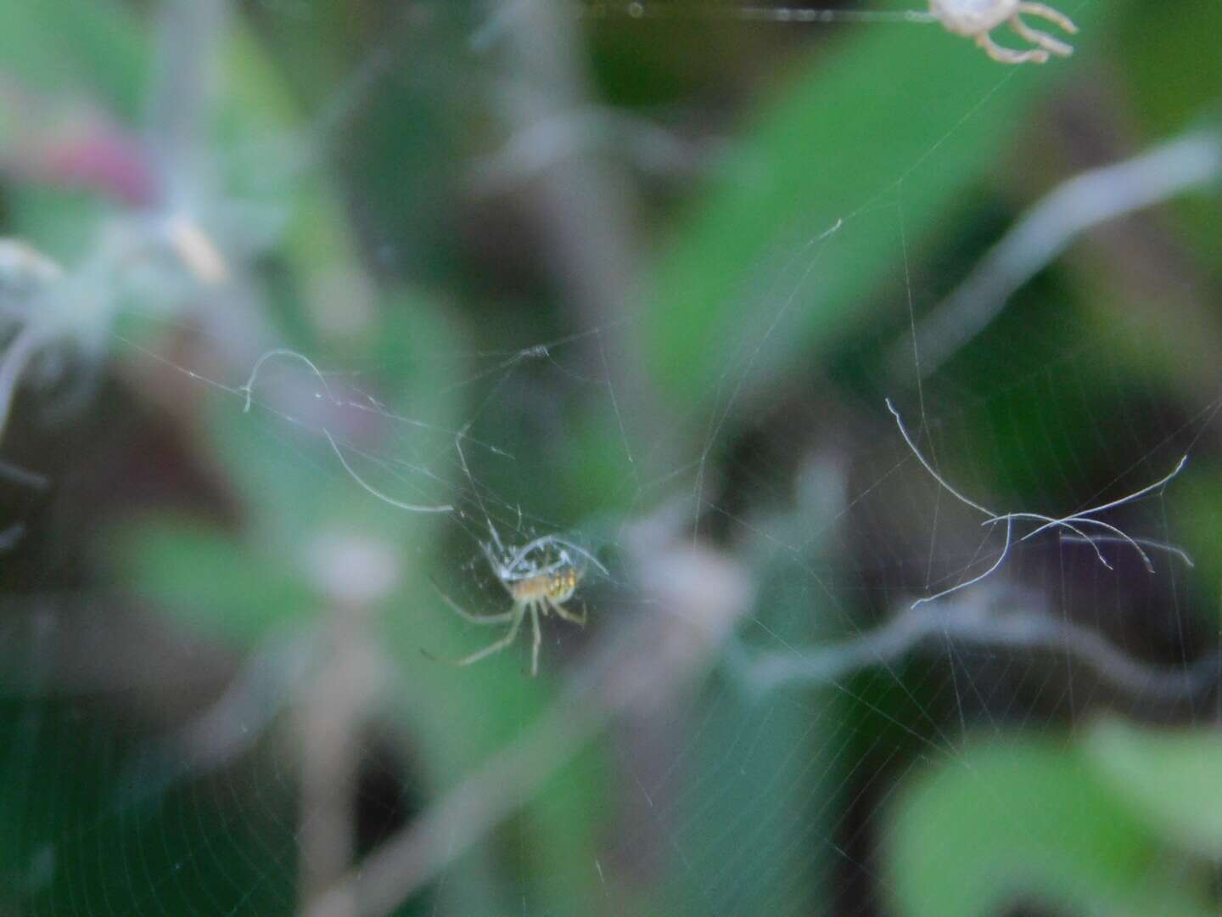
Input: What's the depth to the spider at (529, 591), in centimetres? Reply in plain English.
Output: I'd estimate 8.6 centimeters.
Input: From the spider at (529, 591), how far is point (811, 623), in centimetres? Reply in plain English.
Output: They're about 1.7 centimeters apart.
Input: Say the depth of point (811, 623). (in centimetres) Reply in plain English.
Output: Approximately 7.8 centimeters.
